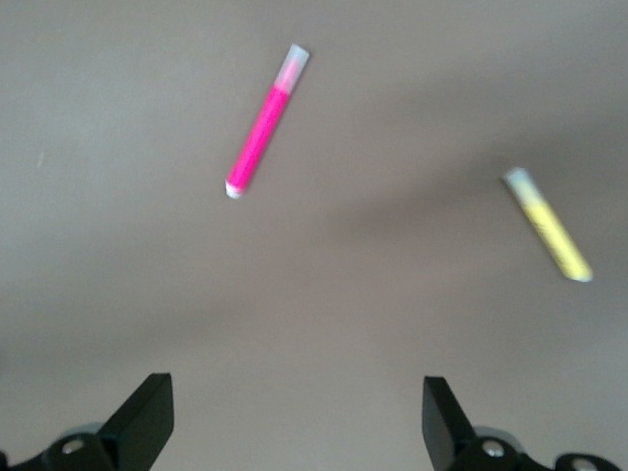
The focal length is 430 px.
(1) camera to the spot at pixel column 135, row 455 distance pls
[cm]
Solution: 12.4 cm
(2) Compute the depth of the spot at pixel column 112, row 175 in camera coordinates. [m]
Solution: 0.376 m
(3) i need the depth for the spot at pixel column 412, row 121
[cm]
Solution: 35.9 cm
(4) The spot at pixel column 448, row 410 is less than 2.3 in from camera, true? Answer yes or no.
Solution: no
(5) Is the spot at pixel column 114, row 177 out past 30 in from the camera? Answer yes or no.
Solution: no
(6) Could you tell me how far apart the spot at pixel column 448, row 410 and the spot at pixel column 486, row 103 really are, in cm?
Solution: 30.4 cm
